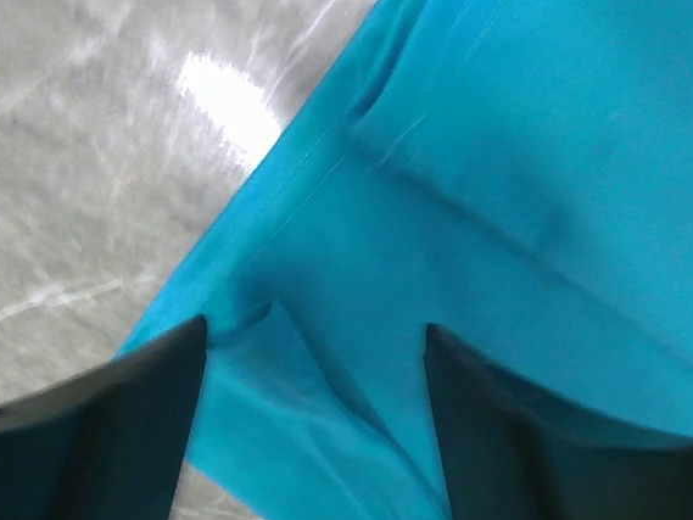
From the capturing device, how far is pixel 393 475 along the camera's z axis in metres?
0.19

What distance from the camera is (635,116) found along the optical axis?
0.13 meters

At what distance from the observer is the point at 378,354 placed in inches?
6.49

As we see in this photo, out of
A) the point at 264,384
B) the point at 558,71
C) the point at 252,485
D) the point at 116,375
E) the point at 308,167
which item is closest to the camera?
the point at 116,375

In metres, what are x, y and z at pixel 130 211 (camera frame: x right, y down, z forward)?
(-0.074, -0.017, 0.162)

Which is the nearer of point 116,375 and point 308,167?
point 116,375

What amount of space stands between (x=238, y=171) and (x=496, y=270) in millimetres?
87

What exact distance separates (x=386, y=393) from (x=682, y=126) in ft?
0.39

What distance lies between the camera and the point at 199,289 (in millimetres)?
166

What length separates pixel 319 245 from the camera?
155 millimetres

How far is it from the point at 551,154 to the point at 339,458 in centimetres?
13.4

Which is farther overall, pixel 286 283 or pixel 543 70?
pixel 286 283

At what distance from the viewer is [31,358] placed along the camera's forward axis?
19.4 cm

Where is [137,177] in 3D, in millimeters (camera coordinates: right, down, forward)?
(-70, -28, 157)

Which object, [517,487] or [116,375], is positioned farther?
[116,375]

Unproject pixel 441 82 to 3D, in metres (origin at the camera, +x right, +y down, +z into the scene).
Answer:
(0.026, -0.049, 0.133)

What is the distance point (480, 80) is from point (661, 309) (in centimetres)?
9.0

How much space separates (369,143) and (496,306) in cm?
6.5

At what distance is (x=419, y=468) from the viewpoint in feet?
0.61

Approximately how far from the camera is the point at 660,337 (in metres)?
0.15

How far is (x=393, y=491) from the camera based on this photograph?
0.19 meters

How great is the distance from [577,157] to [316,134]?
74mm

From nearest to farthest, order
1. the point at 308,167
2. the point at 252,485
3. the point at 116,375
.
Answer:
the point at 116,375
the point at 308,167
the point at 252,485
